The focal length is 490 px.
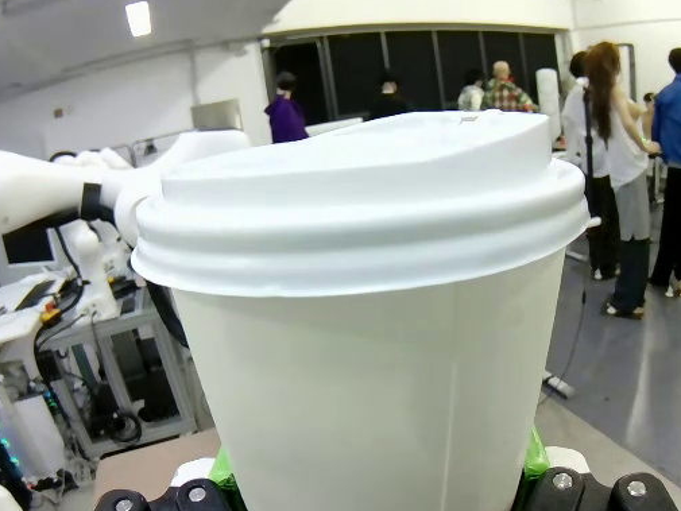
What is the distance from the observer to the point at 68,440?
2078mm

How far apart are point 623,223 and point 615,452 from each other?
1.586 meters

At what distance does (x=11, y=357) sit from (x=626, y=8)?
25.511 feet

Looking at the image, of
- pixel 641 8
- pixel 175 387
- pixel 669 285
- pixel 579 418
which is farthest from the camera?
pixel 641 8

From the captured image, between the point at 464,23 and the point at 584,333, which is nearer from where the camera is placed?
the point at 584,333

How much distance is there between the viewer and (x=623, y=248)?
2696 millimetres

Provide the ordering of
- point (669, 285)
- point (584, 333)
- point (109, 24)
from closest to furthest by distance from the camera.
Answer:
point (584, 333) → point (669, 285) → point (109, 24)

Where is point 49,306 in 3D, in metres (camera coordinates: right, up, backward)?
(-1.433, -0.231, -2.109)

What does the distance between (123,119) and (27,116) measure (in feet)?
4.412

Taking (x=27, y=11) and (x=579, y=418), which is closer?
(x=579, y=418)

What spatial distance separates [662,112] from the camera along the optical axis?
259.3cm

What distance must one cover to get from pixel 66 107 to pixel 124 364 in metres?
4.631

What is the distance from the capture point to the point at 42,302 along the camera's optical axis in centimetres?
216.4

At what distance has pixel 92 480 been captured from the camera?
6.595ft

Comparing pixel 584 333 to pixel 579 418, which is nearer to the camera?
pixel 579 418

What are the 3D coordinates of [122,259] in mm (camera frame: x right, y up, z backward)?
(-1186, -10, -2487)

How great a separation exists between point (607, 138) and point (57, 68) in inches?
217.84

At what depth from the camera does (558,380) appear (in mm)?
2073

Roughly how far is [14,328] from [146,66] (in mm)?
4805

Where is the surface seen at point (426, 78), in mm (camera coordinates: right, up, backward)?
(1229, 2566, -6721)

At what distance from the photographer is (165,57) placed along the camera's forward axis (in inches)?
225.60

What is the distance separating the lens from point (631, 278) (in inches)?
105.34

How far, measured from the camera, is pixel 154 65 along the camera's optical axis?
5.710 m
